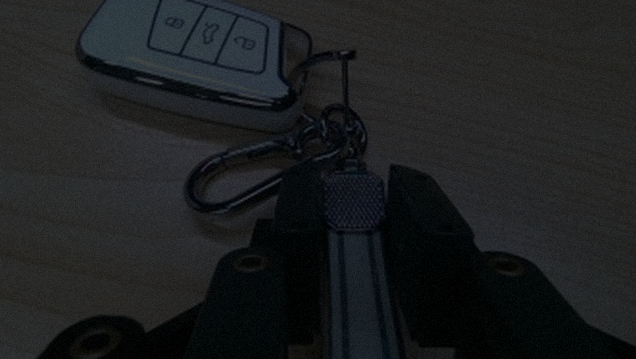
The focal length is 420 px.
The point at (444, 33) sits 14.7 centimeters from the camera.
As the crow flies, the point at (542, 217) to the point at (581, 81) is 5.5 centimeters.
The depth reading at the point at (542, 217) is 11.8 centimeters.
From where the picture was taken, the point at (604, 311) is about 10.7 centimeters away.
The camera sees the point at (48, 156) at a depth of 11.9 centimeters.
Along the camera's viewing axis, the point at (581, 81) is 14.0 centimeters out.
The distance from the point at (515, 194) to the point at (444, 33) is 6.3 centimeters.
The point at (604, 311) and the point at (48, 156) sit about 15.8 centimeters from each other.
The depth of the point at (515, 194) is 12.1 centimeters.
